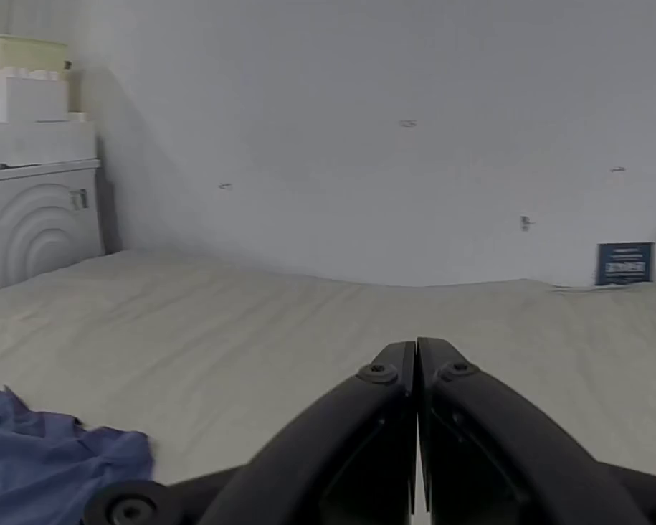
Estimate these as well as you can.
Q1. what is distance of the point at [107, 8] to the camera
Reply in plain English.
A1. 1.44 m, roughly.

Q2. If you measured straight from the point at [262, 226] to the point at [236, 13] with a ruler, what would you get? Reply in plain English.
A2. Roughly 0.73 m in a straight line.

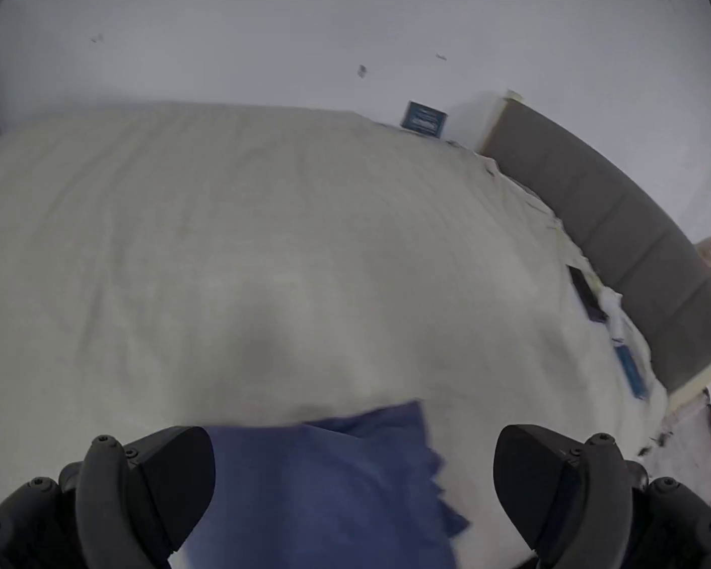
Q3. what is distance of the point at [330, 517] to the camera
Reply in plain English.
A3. 0.19 m, roughly.

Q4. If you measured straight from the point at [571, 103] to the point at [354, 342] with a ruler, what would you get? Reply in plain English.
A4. Roughly 1.66 m in a straight line.

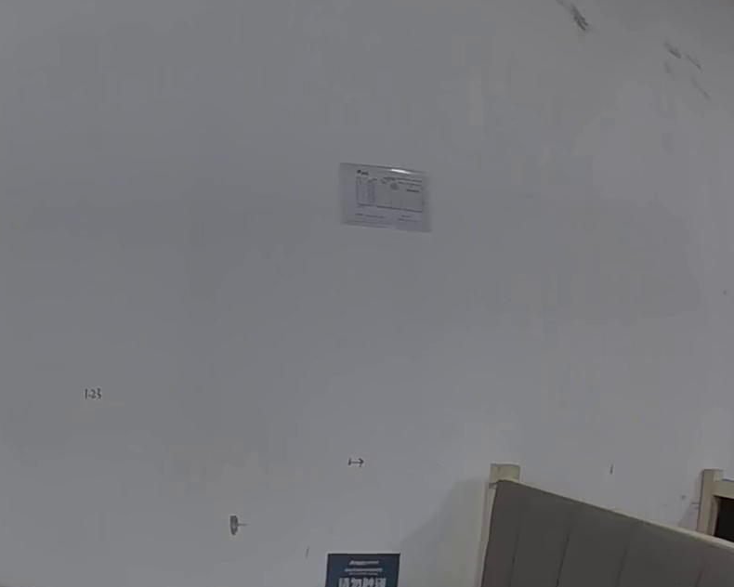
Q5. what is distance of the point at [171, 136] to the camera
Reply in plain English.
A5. 1.23 m, roughly.

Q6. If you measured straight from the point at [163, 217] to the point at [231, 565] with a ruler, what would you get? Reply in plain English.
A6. Roughly 0.83 m in a straight line.

